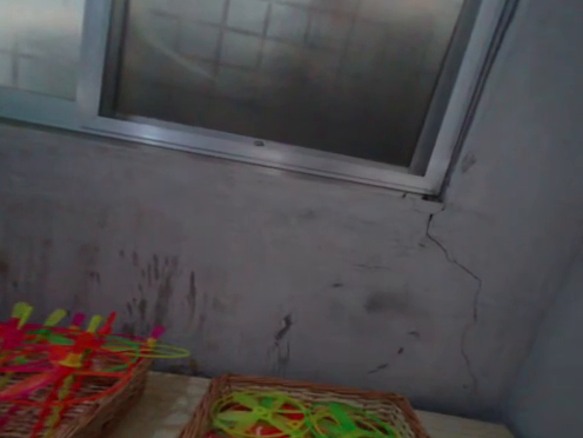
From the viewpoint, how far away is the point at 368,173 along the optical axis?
715mm

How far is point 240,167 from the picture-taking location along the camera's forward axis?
67.7cm

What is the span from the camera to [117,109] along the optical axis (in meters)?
0.82

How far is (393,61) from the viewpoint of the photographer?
2.587 feet

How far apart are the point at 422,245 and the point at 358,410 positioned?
402 mm

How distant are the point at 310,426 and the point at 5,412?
41.6cm

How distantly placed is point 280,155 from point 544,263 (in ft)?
1.86

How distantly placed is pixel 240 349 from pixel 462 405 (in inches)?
19.99

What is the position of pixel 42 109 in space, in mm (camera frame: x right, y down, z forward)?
(-414, -232, 729)

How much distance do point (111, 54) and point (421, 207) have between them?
0.64 m

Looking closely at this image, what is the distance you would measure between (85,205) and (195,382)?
473 mm

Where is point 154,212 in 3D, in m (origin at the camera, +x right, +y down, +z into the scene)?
(-0.235, -0.007, 0.682)

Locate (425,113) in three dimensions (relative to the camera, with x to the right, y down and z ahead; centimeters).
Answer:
(26.8, -26.6, 78.6)

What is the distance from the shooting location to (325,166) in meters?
0.71

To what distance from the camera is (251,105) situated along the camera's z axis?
79.4 centimetres

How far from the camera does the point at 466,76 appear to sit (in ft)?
2.39

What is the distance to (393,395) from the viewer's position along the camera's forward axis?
0.52 metres

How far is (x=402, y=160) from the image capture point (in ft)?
2.60
